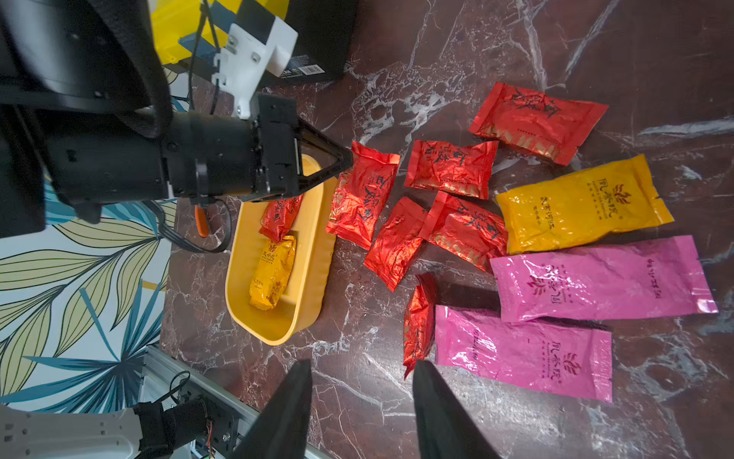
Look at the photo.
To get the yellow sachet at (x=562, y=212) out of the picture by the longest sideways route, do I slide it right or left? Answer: left
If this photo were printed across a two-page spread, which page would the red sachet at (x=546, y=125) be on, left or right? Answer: right
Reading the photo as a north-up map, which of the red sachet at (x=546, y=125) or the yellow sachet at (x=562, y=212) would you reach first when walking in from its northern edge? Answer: the red sachet
